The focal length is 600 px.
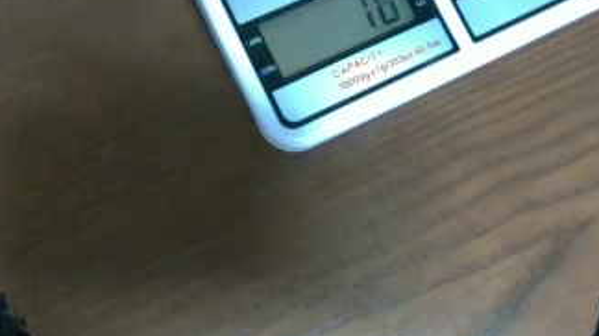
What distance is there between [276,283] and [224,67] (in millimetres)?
76

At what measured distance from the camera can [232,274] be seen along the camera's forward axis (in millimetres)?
197

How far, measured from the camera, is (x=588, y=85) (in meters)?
0.220

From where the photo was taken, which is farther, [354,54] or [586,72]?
[586,72]

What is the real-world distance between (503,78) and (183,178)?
12.0 cm

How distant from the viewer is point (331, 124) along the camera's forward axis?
0.641ft

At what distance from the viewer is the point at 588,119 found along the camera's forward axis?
0.712 ft

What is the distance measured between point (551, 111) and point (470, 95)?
0.031 metres

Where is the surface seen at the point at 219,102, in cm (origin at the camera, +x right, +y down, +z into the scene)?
(-2.8, -2.3, 20.8)

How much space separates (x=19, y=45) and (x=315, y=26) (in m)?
0.102

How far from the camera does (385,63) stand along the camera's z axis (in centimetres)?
20.0

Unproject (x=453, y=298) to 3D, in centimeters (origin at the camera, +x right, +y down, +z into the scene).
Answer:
(5.1, 4.3, 20.1)

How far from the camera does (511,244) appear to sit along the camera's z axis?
0.206 metres

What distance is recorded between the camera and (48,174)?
198 mm

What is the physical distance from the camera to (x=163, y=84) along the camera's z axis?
0.207 metres

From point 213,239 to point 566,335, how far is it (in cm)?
12.2

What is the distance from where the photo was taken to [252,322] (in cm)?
19.5

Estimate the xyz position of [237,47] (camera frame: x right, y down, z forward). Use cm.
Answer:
(-2.0, -3.9, 19.2)

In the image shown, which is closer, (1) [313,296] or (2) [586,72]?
(1) [313,296]

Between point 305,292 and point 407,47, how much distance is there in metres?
0.089
